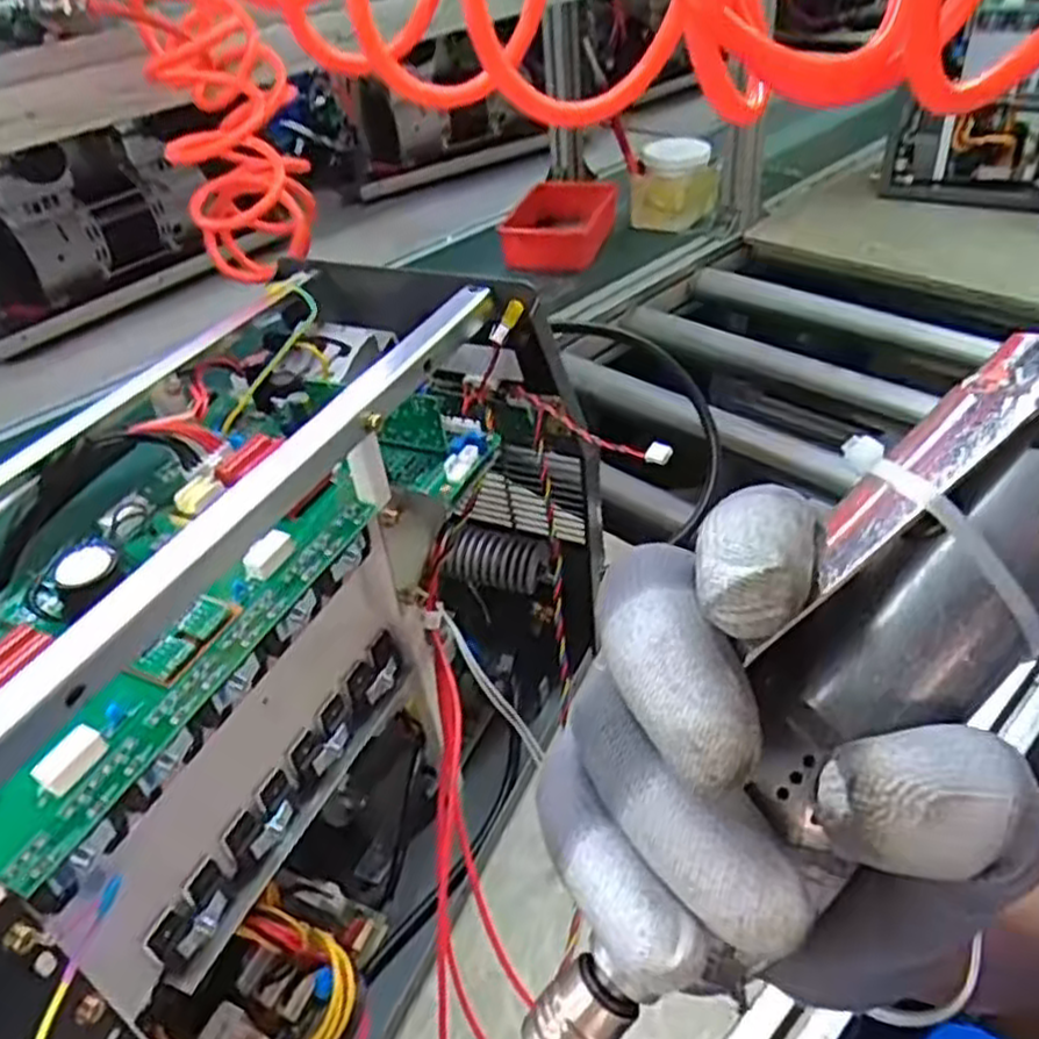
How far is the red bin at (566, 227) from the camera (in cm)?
129.9
